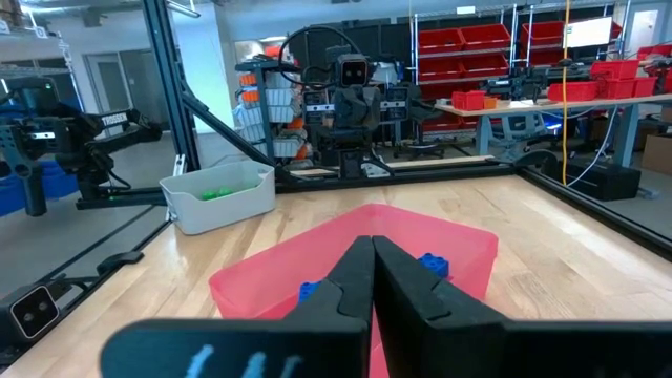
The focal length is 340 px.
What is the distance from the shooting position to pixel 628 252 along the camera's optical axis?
0.420 m

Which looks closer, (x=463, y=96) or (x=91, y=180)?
(x=91, y=180)

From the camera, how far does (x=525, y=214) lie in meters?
0.550

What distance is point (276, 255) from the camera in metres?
0.375

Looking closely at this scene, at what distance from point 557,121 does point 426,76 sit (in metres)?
1.524

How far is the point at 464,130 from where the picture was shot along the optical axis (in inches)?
167.78

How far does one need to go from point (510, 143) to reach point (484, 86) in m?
1.095

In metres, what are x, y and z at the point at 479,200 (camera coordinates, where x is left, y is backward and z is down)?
(-0.261, -0.625, 0.016)

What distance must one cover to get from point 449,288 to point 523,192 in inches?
25.89

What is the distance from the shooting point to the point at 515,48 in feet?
13.236

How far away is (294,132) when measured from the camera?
3246mm

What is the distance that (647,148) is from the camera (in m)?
3.117

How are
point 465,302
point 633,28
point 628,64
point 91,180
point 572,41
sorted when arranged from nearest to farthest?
point 465,302 → point 91,180 → point 628,64 → point 572,41 → point 633,28

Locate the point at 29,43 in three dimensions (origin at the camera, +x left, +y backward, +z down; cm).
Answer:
(318.3, -348.8, -152.8)

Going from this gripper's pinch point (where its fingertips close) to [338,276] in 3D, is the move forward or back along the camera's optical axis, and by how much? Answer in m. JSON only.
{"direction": "back", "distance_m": 0.034}

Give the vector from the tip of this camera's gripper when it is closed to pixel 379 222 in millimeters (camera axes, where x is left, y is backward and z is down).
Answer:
(-47, -364, 24)

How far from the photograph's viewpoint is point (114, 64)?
4129 mm

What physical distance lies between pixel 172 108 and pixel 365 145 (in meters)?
0.407

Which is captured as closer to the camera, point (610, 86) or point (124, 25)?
point (610, 86)

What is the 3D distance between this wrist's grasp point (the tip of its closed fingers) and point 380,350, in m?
0.153

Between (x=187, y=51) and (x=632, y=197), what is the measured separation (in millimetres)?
4853

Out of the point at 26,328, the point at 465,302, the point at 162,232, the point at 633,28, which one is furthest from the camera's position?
the point at 633,28

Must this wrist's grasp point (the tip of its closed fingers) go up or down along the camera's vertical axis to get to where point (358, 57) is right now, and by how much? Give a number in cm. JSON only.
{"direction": "up", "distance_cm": 24.7}

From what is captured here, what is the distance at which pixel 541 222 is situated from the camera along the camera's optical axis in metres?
0.521

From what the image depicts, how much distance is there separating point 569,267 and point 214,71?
463.6cm

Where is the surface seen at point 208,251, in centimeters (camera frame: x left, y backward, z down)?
(20.1, -52.7, 9.3)

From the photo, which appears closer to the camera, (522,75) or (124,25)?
(522,75)
